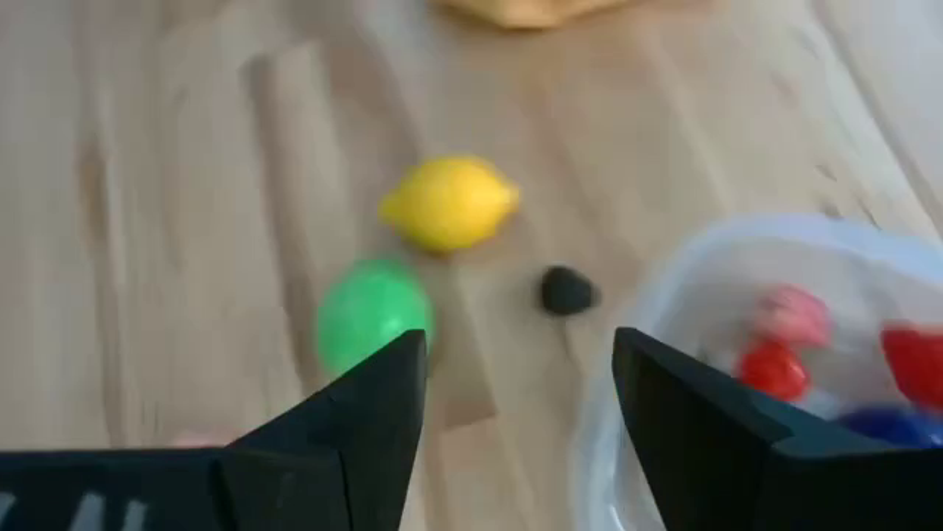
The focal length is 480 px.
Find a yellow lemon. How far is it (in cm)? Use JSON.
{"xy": [453, 199], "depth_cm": 20.7}
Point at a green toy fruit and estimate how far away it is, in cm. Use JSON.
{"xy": [374, 304], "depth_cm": 19.2}
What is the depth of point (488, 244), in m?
0.239
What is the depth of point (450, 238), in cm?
21.6
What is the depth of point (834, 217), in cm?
22.6
